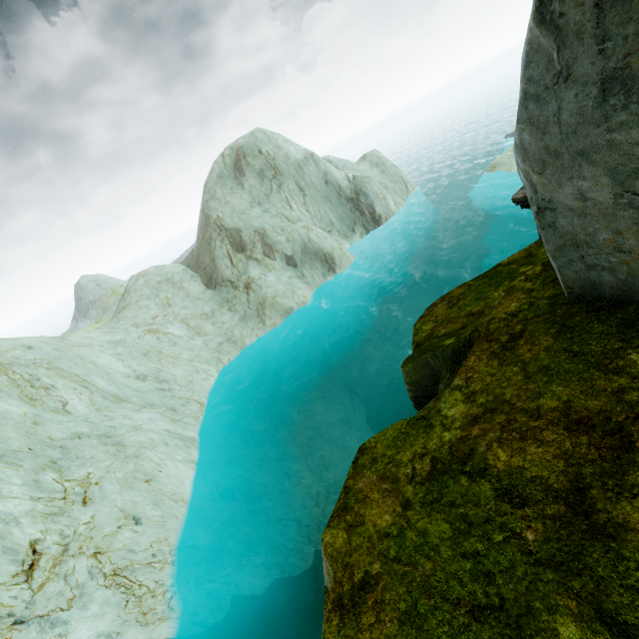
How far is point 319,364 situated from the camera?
23.8 metres

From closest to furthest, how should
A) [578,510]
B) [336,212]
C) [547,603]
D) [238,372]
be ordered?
[547,603] → [578,510] → [238,372] → [336,212]

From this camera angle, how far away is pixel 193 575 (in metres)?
11.1

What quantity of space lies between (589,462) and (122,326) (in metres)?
25.8

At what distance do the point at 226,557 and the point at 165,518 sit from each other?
2.79 metres

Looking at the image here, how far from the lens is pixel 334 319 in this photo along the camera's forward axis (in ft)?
82.3

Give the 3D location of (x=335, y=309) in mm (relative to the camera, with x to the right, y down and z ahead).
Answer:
(1312, -835, 25438)

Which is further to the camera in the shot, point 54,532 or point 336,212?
point 336,212

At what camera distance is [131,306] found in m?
26.3

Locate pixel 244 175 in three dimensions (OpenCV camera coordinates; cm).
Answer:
(-704, -1347, 2983)

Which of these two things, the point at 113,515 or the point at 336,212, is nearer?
the point at 113,515

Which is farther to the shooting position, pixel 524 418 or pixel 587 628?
pixel 524 418

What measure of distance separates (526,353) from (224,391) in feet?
66.6

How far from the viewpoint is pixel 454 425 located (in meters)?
3.36

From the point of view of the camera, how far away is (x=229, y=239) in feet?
91.8

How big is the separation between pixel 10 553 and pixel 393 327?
2505 cm

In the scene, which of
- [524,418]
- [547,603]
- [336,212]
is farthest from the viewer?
[336,212]

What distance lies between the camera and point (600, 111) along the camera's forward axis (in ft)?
7.43

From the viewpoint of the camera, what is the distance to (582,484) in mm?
2277

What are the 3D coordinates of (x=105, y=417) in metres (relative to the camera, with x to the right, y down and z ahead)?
(-9.91, 4.55, 14.78)

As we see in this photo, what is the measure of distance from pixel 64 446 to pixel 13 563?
153 inches

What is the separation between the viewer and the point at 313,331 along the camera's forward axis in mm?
24578

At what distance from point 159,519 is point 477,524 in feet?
44.8
